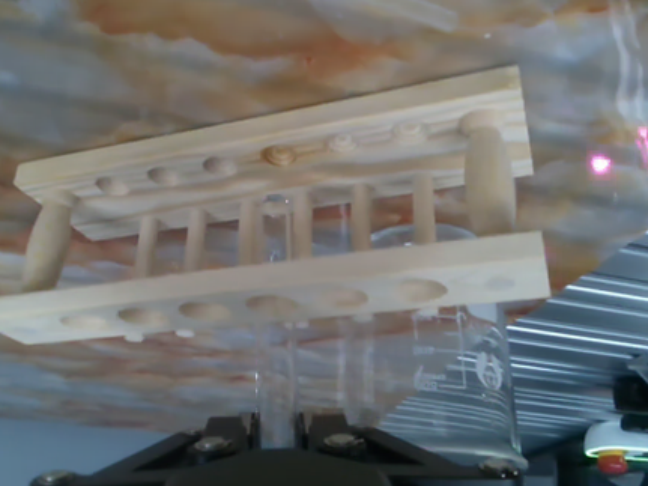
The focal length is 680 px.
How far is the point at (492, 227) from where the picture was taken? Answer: 24.6 centimeters
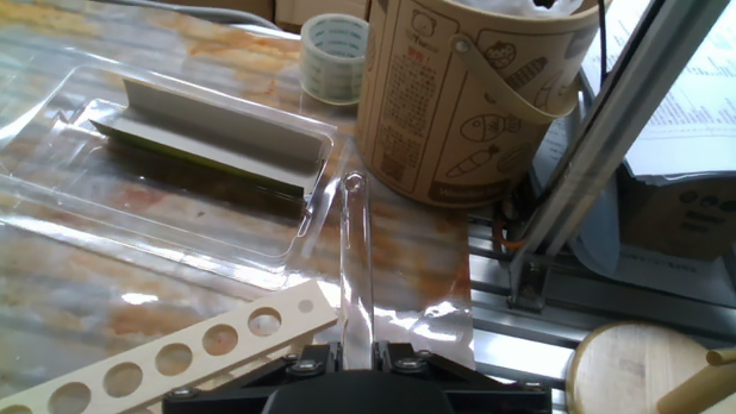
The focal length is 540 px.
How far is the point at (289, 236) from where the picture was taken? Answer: 50.1 centimeters
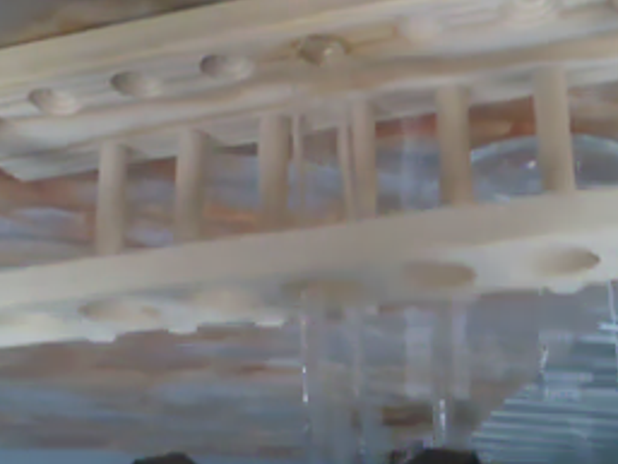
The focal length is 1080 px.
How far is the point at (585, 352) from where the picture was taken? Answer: 33.6 centimeters
